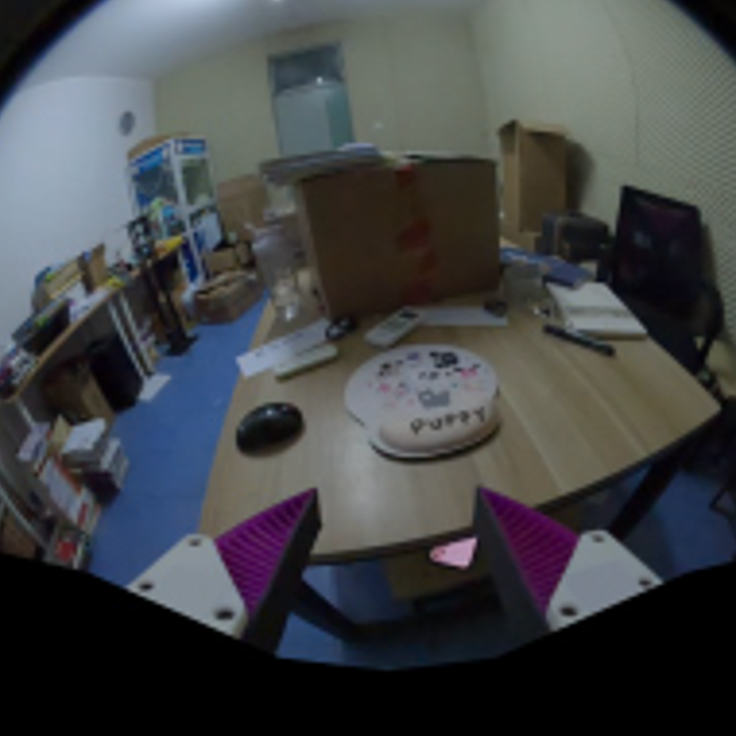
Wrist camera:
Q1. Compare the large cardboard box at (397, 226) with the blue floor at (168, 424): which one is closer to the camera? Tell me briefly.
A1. The large cardboard box, it seems.

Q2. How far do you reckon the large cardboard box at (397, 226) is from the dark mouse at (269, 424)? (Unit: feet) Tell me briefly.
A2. 1.5 feet

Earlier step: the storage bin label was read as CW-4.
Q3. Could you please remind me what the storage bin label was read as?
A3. The storage bin label was read as CW-4.

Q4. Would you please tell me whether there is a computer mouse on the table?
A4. Yes, there is.

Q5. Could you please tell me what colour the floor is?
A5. The floor is blue.

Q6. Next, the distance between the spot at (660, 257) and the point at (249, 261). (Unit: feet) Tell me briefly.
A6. Looks like 11.0 feet.

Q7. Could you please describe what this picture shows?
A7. A gripper with two purple-ribbed fingers faces a wooden table holding a mouse, a pale rounded item with a puppy design, a big cardboard box and various other items, in a cluttered room.

